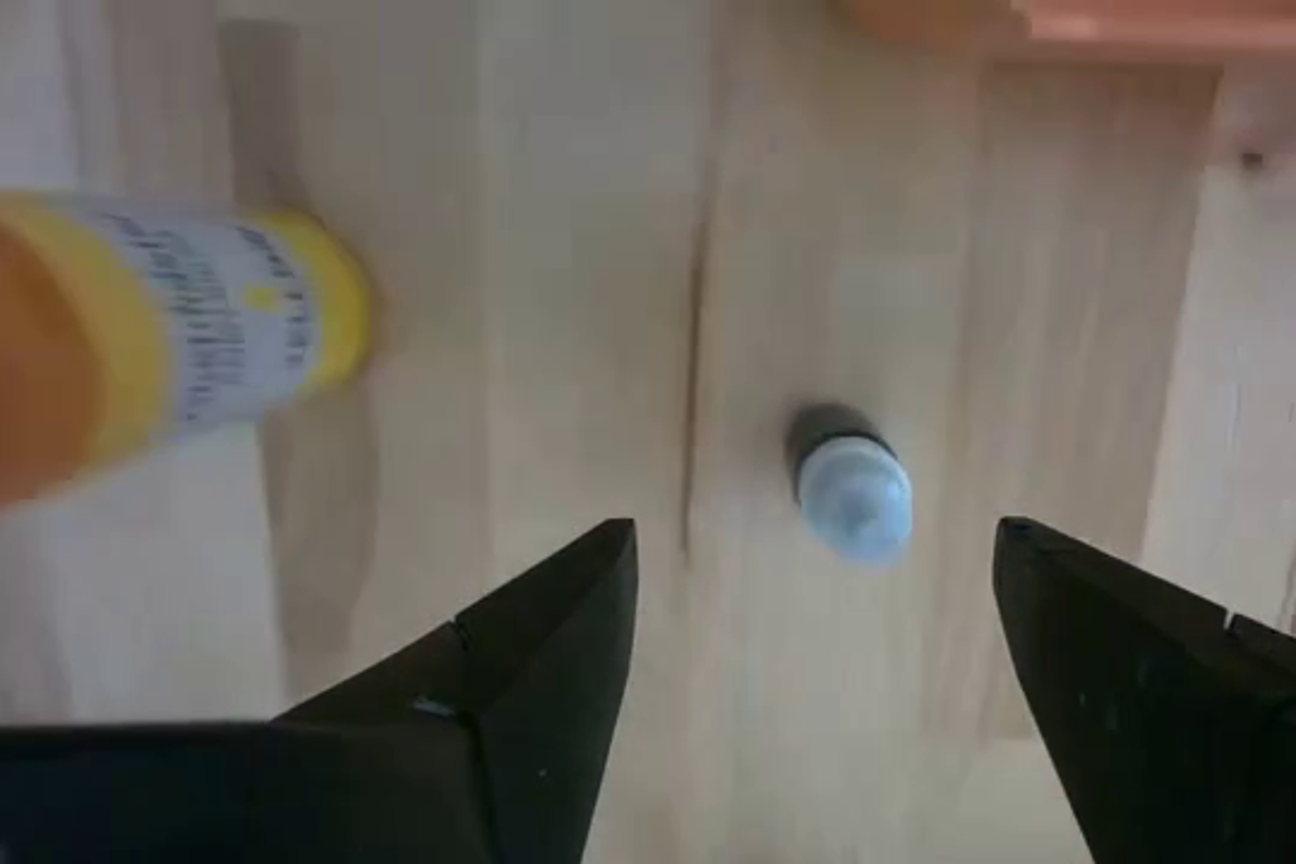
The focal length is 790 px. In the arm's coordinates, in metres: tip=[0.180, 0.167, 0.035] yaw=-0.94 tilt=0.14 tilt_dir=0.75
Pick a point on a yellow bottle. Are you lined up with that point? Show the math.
Yellow bottle: at (164, 325)
Going straight down, the gripper lands at: (826, 516)
Error right in the picture ≈ -0.080 m
Error up in the picture ≈ 0.033 m
Picture right, in the arm's axes = (cos(yaw), sin(yaw)) = (cos(-0.94), sin(-0.94)) = (0.590, -0.808)
Picture up, in the arm's axes = (-sin(yaw), cos(yaw)) = (0.808, 0.590)
Move = error right × picture right + error up × picture up = -0.080 × (0.590, -0.808) + 0.033 × (0.808, 0.590) = (-0.021, 0.084) m
Goal = tip + move = (0.180, 0.167) + (-0.021, 0.084) = (0.159, 0.251) m
Distance to move = √((-0.021)² + 0.084²) = 0.087 m
Lined up (within 0.02 m)? 0.087 ≥ 0.02, so no
